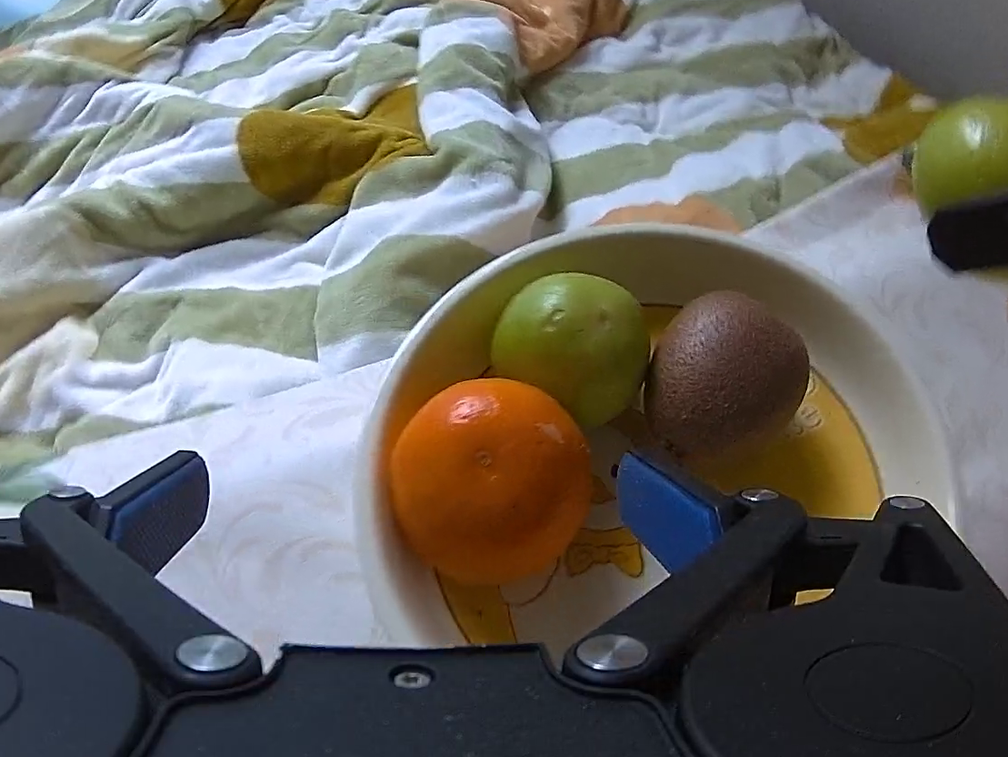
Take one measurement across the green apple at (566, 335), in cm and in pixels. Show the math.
True size ≈ 4.8 cm
Edges: (508, 302), (641, 379)
Size in pixels = √((641 - 508)² + (379 - 302)²) = 154 px
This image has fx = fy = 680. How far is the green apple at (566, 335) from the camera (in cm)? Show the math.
Depth = focal length · true size / size in pixels = 680 · 4.8 / 154 = 21.2 cm
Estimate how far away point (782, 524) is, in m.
0.085
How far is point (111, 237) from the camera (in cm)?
54.8
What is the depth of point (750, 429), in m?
0.184
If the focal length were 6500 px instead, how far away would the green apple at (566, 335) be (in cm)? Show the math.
Depth = focal length · true size / size in pixels = 6500 · 4.8 / 154 = 202.6 cm
